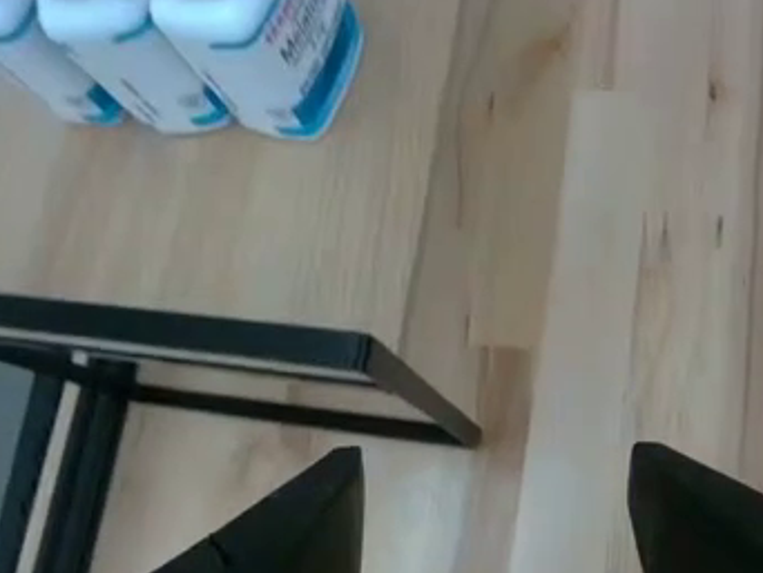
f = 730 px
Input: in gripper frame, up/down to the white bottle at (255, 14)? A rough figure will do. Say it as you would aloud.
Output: up seventy-five millimetres
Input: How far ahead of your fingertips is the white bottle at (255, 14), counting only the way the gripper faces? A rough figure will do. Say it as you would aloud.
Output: one hundred twenty millimetres
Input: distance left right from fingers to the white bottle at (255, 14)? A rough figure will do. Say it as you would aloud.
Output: left fifty-eight millimetres
